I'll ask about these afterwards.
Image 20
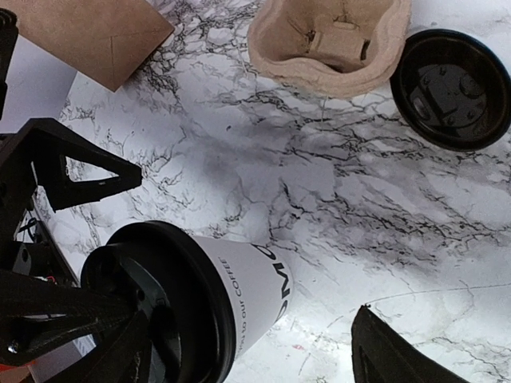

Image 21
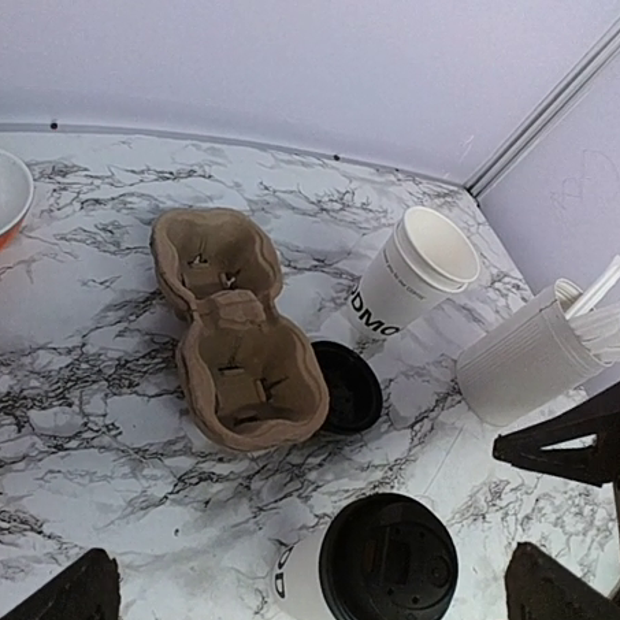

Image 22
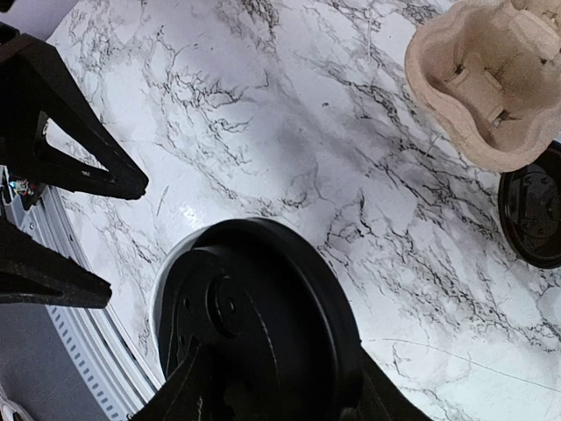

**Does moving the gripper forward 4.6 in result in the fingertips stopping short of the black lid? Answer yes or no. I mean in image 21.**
no

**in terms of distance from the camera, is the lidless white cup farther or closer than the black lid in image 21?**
farther

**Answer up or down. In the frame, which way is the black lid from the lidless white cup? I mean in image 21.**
down

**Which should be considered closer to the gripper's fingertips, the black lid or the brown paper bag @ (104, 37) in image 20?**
the black lid

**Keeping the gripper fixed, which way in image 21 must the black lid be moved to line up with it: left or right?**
left

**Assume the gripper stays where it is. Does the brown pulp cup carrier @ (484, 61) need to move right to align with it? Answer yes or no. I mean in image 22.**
no

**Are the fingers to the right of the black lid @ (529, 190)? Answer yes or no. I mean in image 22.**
no

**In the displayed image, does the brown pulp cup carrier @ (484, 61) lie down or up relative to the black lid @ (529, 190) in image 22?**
up

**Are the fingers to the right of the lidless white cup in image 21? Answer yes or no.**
no

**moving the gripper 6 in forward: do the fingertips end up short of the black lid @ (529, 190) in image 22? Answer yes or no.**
no

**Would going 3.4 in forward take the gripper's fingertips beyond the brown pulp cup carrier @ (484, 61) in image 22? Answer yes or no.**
no

